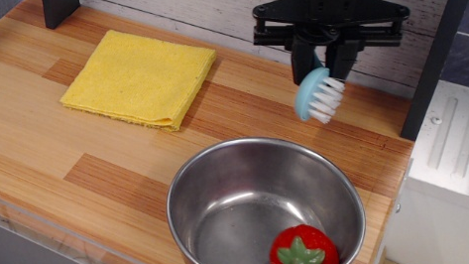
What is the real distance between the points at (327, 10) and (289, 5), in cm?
3.1
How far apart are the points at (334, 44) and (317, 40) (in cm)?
1.3
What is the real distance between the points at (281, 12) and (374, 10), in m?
0.06
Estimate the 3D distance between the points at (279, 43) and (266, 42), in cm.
0.9
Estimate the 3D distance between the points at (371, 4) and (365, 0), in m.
0.005
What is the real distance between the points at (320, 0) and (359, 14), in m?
0.04
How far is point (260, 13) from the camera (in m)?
0.42
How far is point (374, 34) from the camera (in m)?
0.42
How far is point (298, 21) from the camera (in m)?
0.41
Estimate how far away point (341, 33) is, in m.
0.43
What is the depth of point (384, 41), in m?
0.43
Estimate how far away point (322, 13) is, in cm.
40.3
